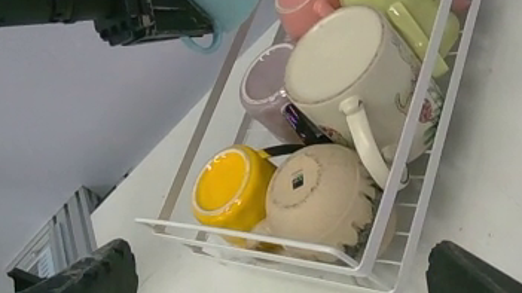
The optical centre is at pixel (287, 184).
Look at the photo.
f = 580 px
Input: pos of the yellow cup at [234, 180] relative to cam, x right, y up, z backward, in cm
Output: (-4.8, 0.3, -51.9)
